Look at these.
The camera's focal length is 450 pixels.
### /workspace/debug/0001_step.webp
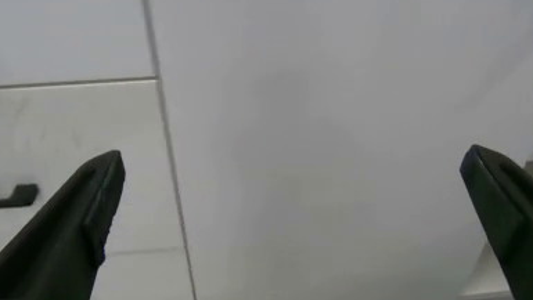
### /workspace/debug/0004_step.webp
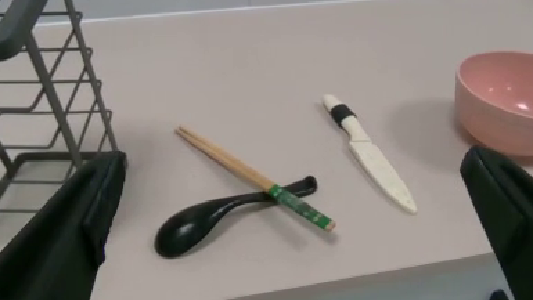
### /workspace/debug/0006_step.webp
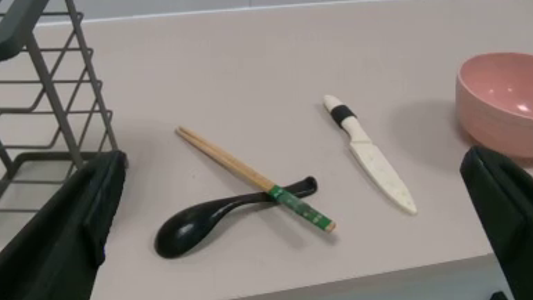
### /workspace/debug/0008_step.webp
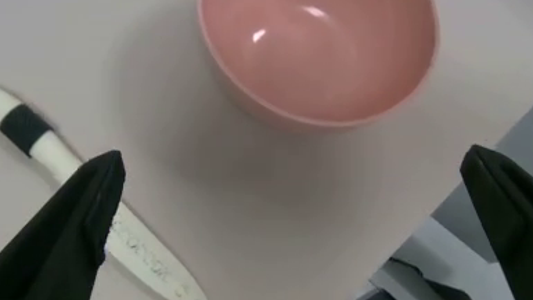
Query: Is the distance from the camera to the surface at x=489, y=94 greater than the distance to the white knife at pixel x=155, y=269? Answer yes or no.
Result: Yes
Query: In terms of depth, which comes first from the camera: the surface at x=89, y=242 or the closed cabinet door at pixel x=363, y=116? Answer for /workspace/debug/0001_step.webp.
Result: The surface at x=89, y=242, I think.
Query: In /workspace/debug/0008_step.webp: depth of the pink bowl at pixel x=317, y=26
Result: Its depth is about 35.5 cm.
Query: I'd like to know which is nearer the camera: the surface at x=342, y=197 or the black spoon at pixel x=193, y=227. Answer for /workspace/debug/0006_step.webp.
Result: That would be the black spoon at pixel x=193, y=227.
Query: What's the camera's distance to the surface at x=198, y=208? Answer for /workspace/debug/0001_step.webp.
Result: Approximately 49.0 cm.
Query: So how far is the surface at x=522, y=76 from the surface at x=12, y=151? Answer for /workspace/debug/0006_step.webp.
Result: Around 58.2 cm, point to point.
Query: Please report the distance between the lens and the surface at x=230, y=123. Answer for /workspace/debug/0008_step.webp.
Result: About 32.9 cm from the camera.
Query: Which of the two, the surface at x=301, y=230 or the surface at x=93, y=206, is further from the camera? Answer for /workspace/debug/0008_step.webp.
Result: The surface at x=301, y=230, I'd say.
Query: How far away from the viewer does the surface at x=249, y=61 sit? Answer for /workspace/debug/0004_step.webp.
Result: The surface at x=249, y=61 sits about 67.2 cm away.
